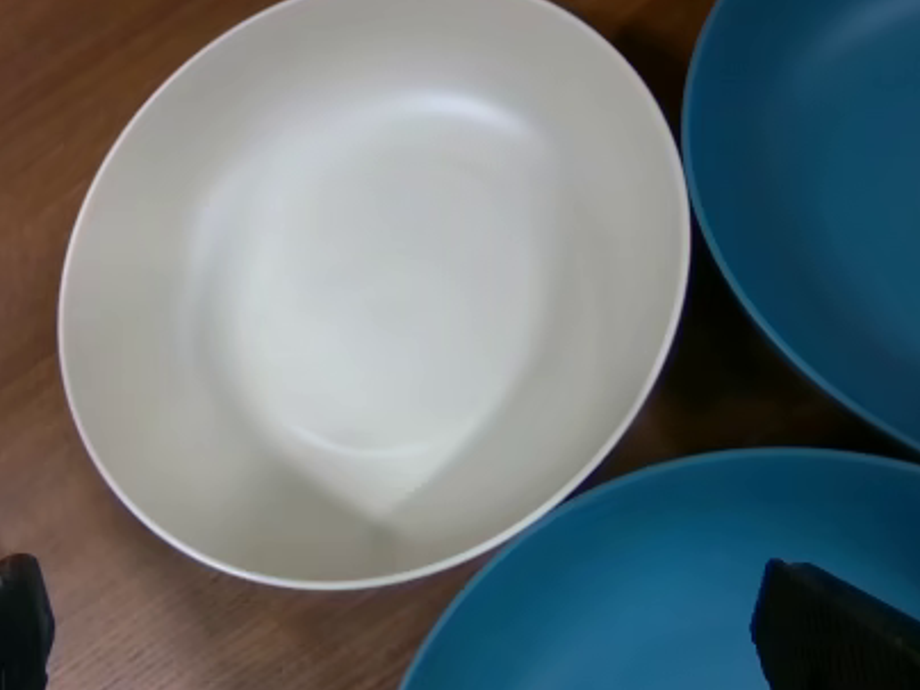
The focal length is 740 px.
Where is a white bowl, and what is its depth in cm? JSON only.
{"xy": [379, 249], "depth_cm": 27.7}
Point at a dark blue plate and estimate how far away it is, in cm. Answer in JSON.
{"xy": [588, 643], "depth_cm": 20.6}
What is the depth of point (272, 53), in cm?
27.7
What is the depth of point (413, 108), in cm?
28.8
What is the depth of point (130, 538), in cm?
26.7
